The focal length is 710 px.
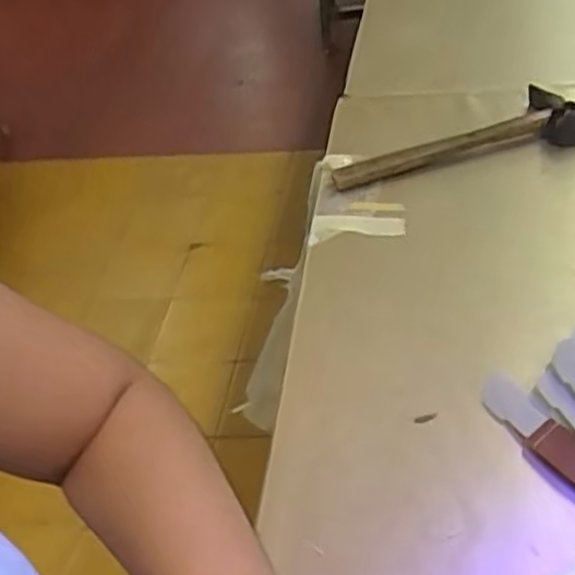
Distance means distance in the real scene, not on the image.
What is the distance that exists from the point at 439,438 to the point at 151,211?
1.520 m

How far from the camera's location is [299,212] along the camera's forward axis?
179.3 centimetres

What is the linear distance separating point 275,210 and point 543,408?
140.7cm

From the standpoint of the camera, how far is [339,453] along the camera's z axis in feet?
1.578

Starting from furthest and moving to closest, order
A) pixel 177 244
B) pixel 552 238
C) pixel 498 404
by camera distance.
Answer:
1. pixel 177 244
2. pixel 552 238
3. pixel 498 404

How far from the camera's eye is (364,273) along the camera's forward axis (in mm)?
609

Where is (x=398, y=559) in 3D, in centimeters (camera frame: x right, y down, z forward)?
(6.6, 16.3, 40.4)

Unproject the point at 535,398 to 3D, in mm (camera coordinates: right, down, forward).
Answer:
(168, 74, 458)

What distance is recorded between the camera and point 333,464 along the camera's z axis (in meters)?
0.476

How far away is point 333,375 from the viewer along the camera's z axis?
0.535m

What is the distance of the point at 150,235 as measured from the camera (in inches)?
72.78

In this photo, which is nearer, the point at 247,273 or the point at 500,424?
the point at 500,424

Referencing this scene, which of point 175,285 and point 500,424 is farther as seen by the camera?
point 175,285

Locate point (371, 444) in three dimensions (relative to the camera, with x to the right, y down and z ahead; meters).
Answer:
(0.058, 0.109, 0.480)

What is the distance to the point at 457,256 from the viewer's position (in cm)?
59.6

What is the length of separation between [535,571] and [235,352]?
127.5 cm

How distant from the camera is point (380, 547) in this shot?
414mm

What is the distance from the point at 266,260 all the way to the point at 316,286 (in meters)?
1.144

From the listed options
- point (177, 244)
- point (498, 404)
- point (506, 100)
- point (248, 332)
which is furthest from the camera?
point (177, 244)

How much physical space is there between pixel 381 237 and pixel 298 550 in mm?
304

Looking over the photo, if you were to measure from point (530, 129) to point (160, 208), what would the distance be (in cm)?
132.9

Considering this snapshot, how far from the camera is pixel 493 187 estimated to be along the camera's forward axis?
0.657m

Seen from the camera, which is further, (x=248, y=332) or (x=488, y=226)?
(x=248, y=332)
